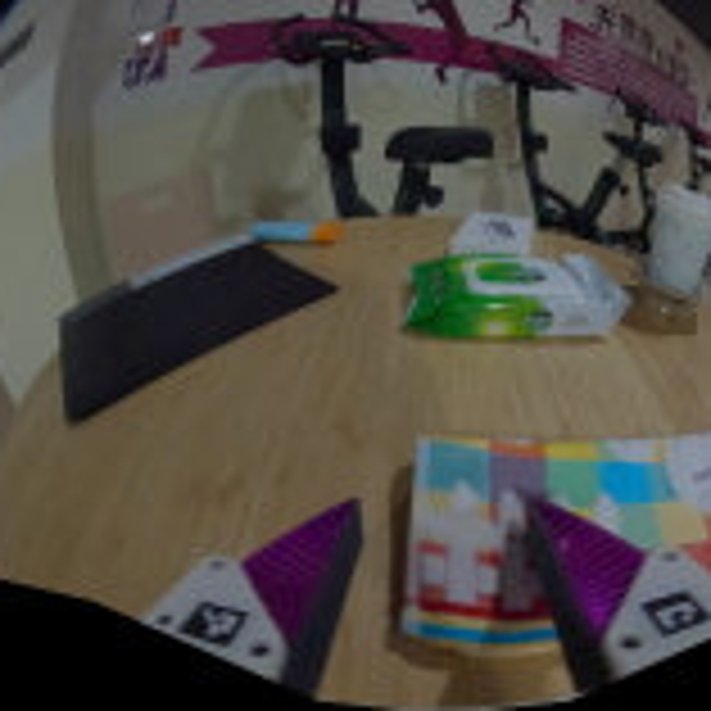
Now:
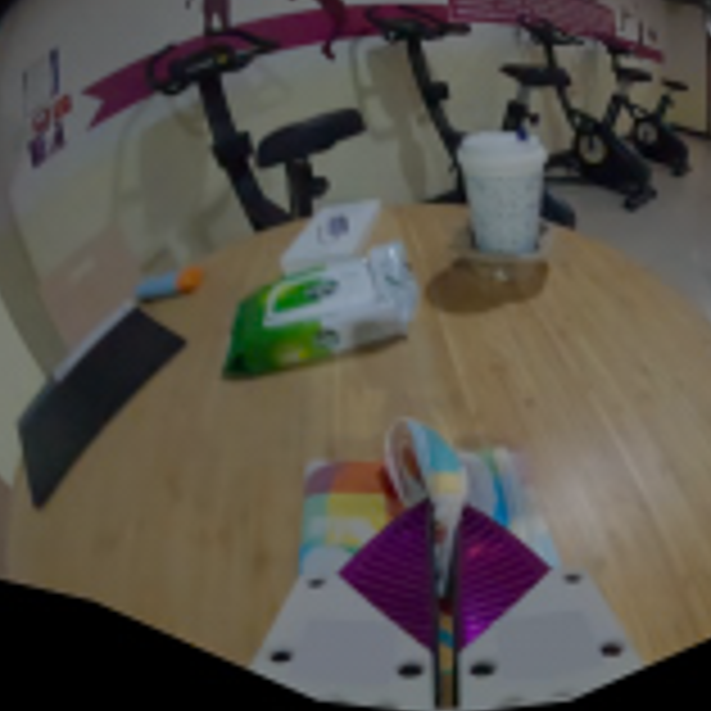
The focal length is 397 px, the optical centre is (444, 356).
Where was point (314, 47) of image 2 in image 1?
[430, 66]
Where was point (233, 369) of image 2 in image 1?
[418, 325]
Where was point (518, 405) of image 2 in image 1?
[710, 413]
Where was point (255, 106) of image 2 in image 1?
[364, 106]
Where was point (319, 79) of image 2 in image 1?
[427, 98]
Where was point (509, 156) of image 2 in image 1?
[702, 207]
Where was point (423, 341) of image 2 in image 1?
[620, 347]
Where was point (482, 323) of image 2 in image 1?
[662, 345]
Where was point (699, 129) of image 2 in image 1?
out of view
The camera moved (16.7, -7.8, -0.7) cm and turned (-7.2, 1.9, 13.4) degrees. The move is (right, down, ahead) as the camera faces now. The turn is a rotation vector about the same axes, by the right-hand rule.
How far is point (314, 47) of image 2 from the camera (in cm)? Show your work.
In image 1: (430, 66)
Lens distortion: too large to triangulate
Estimated depth ≈ 148.4 cm
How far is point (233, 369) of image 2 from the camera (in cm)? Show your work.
In image 1: (418, 325)
Lens distortion: too large to triangulate
Estimated depth ≈ 36.4 cm
